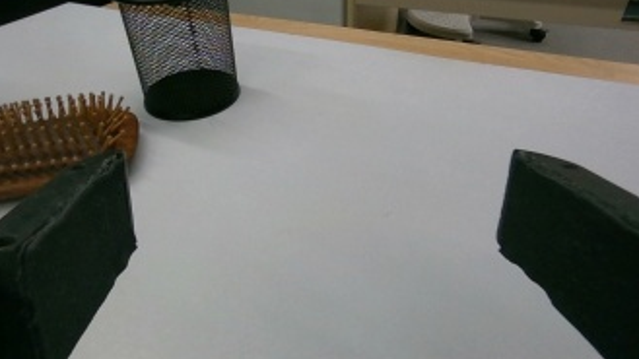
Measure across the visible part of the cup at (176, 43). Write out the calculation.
True size: about 7.5 cm
Edges: (131, 48), (232, 39)
Apparent size = sqrt((232 - 131)^2 + (48 - 39)^2) = 101 px
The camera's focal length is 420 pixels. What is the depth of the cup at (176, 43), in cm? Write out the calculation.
Depth = focal length * true size / apparent size = 420 * 7.5 / 101 = 31.2 cm
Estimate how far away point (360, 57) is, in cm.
41.2
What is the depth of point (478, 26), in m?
1.967
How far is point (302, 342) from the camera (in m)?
0.176
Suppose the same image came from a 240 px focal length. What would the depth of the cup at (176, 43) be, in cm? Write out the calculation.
Depth = focal length * true size / apparent size = 240 * 7.5 / 101 = 17.8 cm
